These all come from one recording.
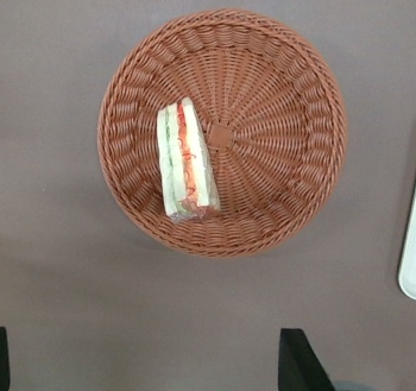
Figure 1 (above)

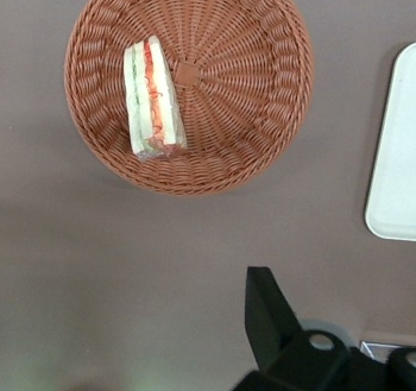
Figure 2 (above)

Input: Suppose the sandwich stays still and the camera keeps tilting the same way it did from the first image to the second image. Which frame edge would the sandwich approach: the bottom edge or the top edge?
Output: The top edge
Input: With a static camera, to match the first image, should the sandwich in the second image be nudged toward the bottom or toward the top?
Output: Toward the bottom
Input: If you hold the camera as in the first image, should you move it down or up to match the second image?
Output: Down
